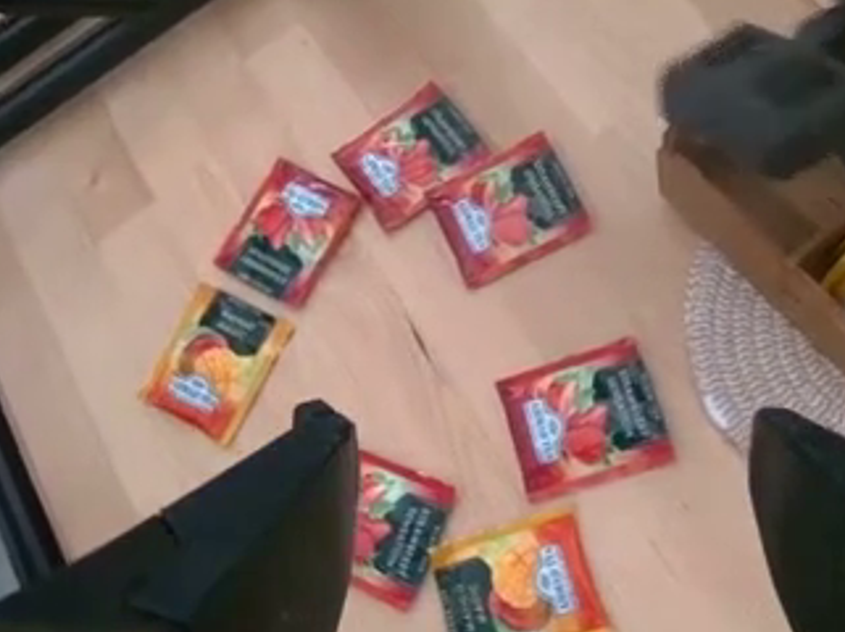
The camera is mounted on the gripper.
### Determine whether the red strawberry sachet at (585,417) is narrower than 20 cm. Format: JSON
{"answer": true}

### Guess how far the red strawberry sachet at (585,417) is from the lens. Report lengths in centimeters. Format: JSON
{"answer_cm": 43.2}

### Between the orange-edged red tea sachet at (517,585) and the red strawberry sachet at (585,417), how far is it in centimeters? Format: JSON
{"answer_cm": 8.9}

